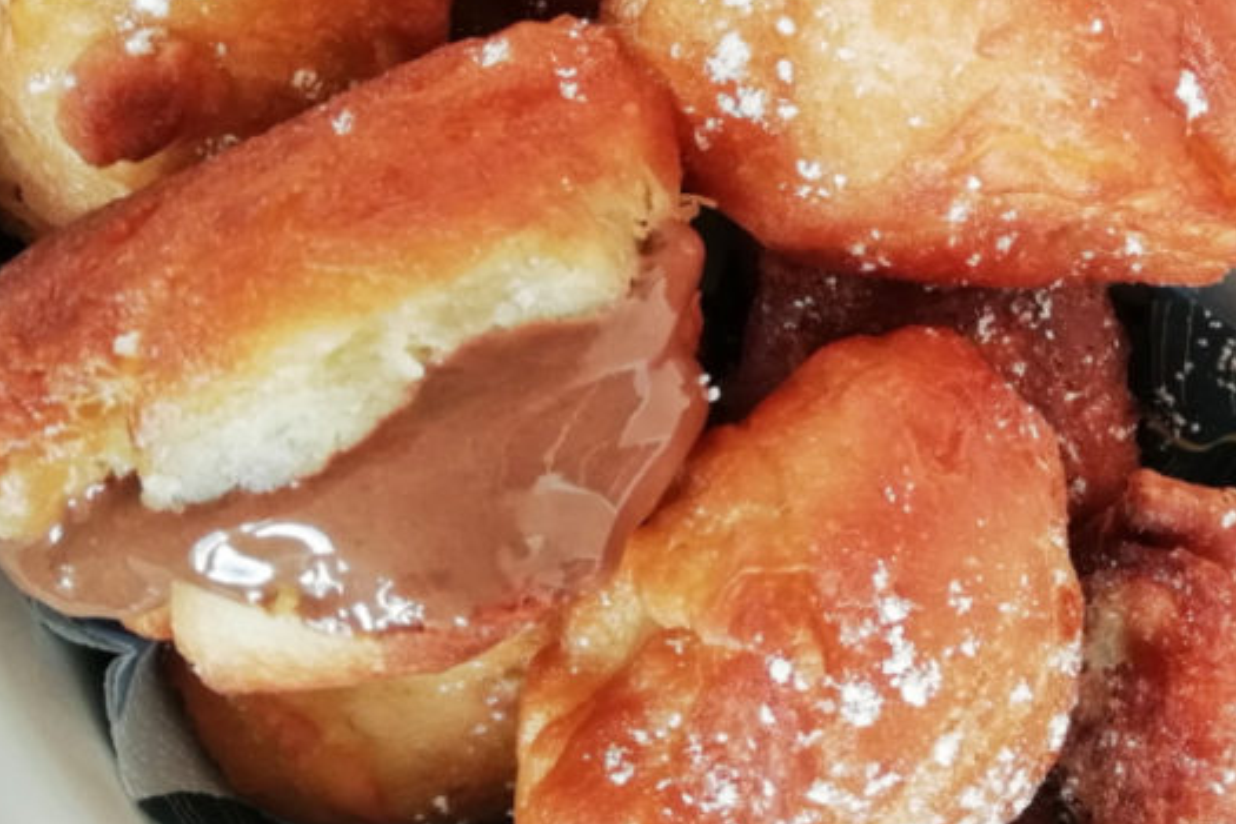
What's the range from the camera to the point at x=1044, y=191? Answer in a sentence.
That's 327 millimeters.

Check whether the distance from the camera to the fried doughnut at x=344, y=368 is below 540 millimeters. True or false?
True

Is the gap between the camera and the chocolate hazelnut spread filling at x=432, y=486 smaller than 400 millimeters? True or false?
True

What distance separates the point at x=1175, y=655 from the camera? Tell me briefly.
348 millimeters from the camera.

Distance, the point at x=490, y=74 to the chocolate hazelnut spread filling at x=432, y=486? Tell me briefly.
Best guess: 45 millimeters.

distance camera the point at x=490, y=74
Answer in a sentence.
I'd say 307 millimeters.

